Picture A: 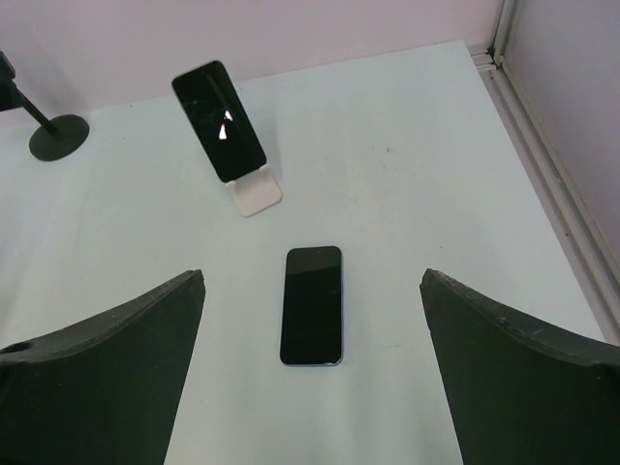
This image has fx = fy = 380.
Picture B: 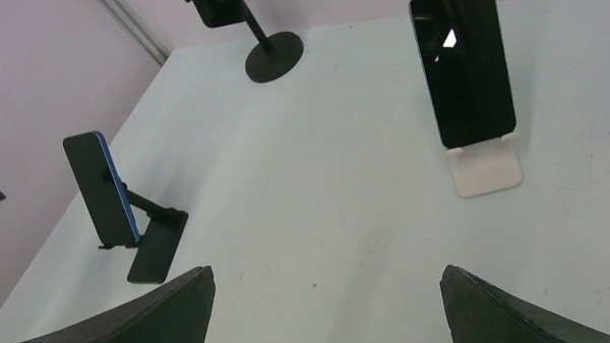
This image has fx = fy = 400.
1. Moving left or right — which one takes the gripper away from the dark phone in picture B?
Left
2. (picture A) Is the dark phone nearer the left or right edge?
Left
